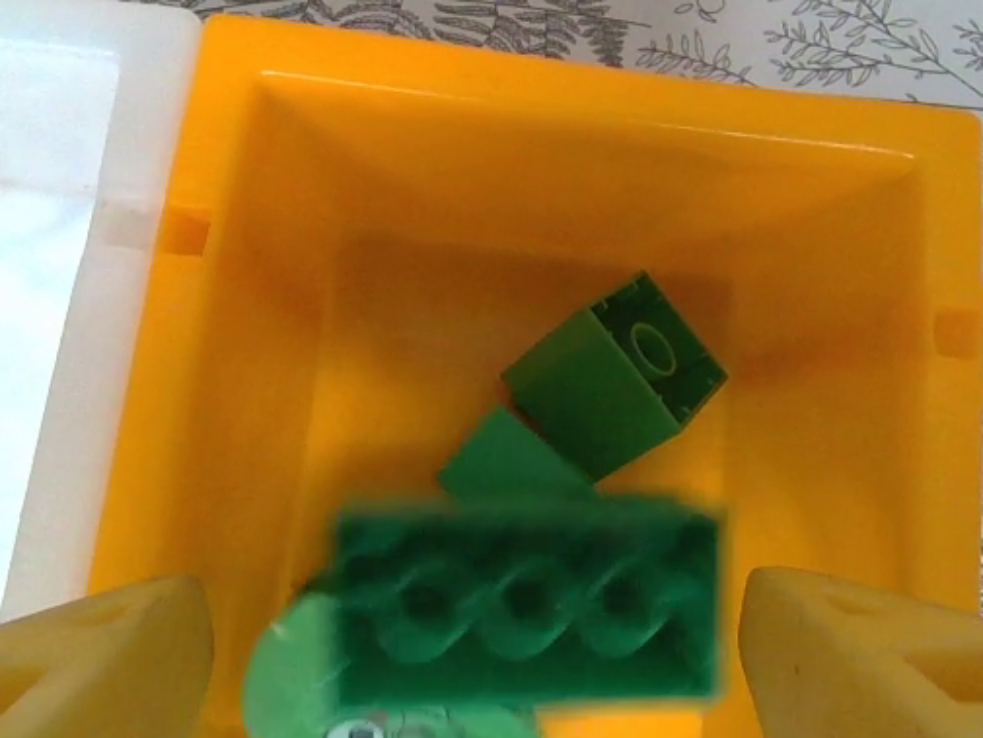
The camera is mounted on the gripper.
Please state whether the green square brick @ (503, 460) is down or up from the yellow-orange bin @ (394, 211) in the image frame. down
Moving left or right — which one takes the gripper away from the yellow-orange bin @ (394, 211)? right
